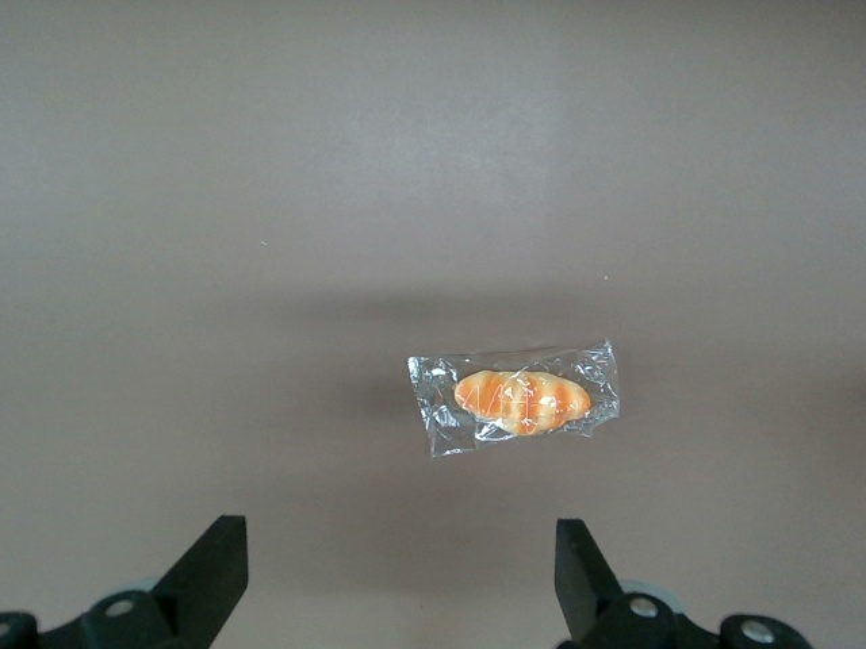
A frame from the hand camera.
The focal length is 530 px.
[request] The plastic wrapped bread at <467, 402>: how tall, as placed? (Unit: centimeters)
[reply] Roughly 3.9 cm.
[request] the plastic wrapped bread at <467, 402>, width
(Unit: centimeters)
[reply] Roughly 8.2 cm.
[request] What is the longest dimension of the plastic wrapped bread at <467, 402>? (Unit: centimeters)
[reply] Roughly 20.0 cm.
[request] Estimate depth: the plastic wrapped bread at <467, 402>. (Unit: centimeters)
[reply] Roughly 51.4 cm.
